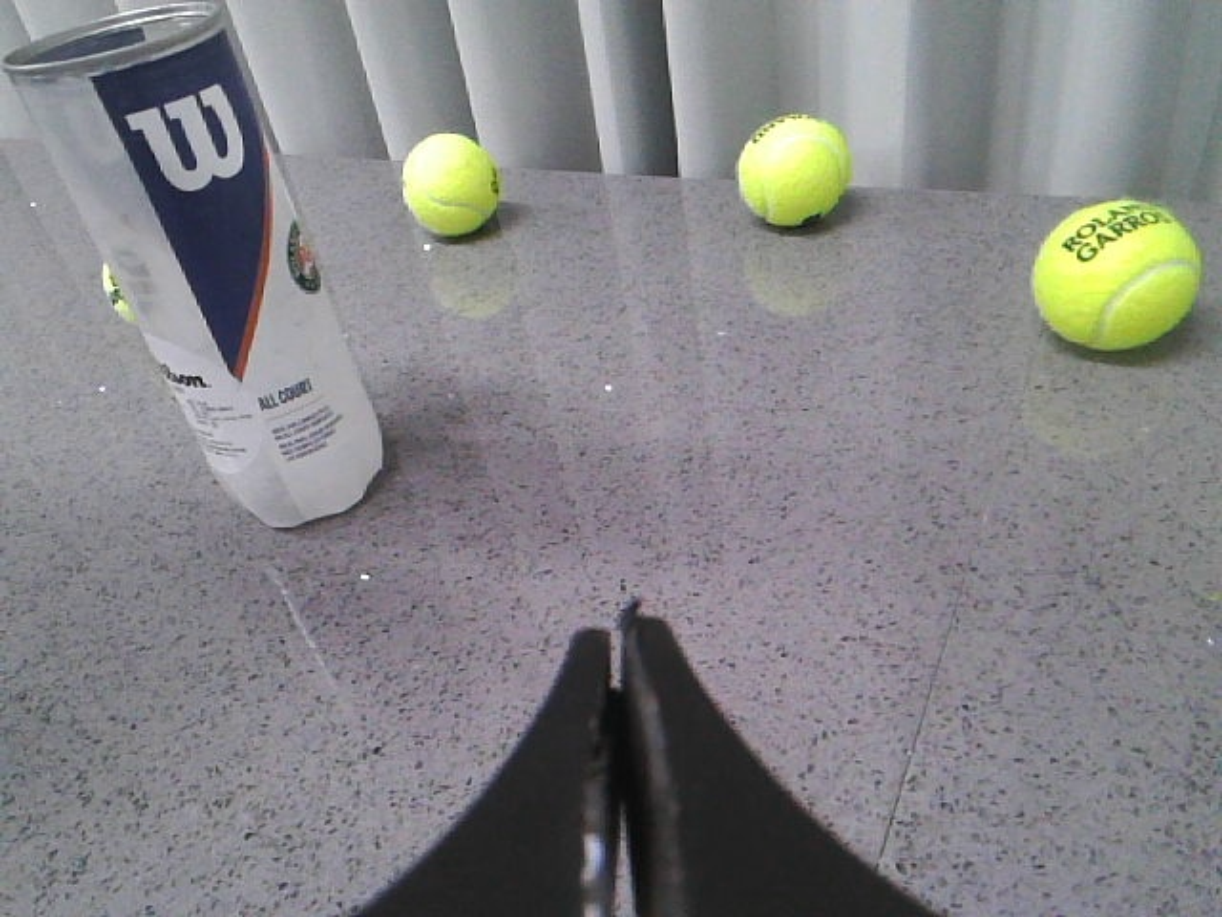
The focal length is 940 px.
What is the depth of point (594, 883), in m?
0.065
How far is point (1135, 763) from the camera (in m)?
0.284
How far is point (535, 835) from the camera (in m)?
0.071
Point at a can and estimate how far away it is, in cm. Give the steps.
Position in the image: (220, 268)
Edges: (129, 305), (300, 216)
Size in pixels = sqrt((300 - 129)**2 + (305 - 216)**2) = 193 px
Actual size ~ 7.1 cm
Depth = focal length * actual size / size in pixels = 940 * 7.1 / 193 = 34.6 cm
